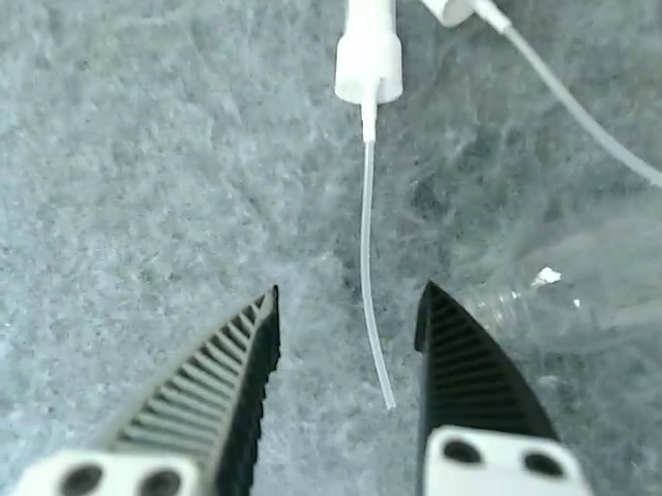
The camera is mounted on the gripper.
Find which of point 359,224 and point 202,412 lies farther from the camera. Point 359,224.
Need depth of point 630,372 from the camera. 15.7 cm.
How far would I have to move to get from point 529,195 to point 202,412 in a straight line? 12.2 cm.
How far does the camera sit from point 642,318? 15.6 cm.
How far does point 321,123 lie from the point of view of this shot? 15.5 cm.
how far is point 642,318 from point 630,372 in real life 1.8 cm.
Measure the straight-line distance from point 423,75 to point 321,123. 3.7 cm.
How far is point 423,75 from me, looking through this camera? 15.4 cm.
